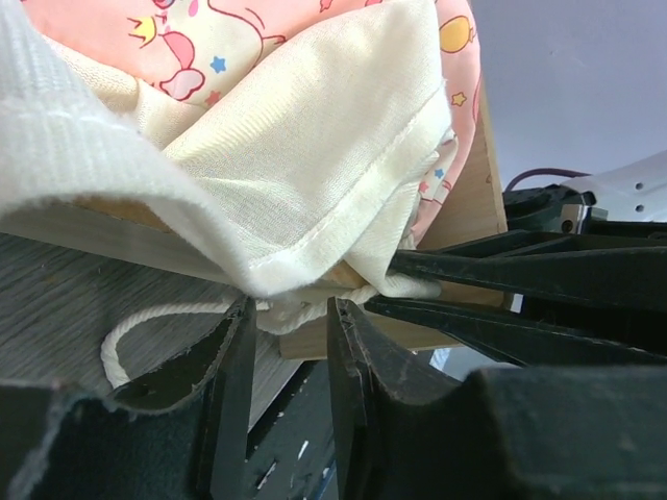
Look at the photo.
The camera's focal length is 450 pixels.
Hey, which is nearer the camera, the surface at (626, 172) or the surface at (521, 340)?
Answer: The surface at (521, 340)
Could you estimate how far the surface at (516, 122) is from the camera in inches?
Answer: 27.6in
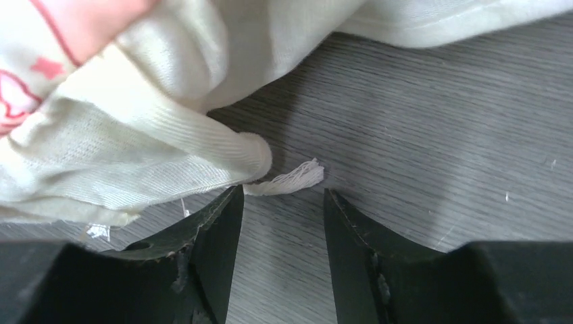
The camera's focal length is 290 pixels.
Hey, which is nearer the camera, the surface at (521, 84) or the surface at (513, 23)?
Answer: The surface at (513, 23)
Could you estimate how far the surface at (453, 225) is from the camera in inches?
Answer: 5.4in
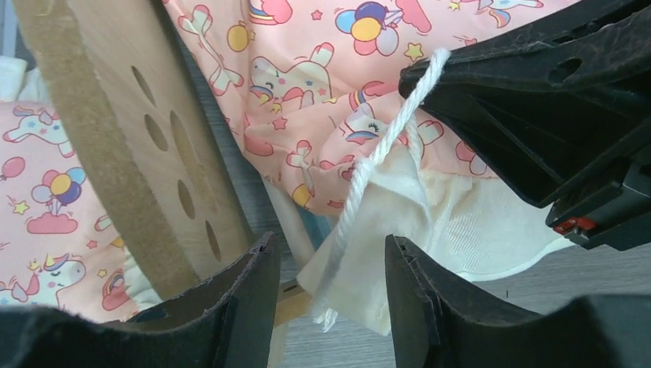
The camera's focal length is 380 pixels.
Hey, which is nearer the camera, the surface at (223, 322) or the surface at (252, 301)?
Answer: The surface at (223, 322)
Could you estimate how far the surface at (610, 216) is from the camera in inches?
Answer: 4.5in
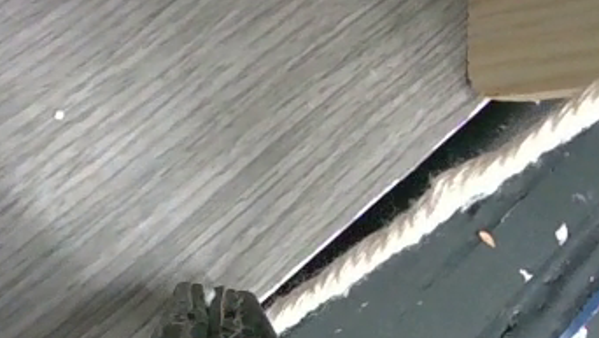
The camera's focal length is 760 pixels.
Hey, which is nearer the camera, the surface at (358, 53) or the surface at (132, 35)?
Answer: The surface at (132, 35)
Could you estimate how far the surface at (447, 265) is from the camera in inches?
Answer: 7.6in
